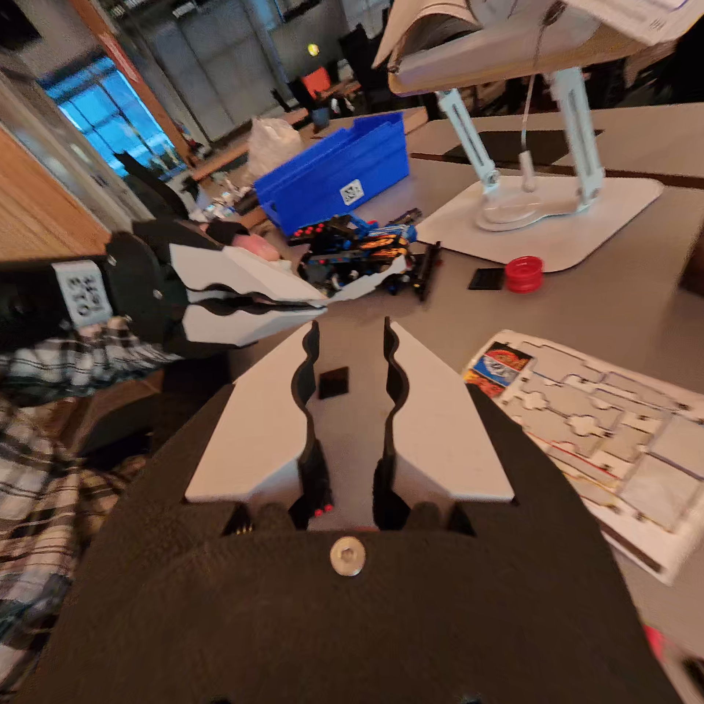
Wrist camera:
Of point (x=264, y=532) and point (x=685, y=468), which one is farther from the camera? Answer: point (x=685, y=468)
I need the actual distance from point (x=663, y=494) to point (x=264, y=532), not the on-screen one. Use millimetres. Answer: 204
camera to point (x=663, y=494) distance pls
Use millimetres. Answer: 150
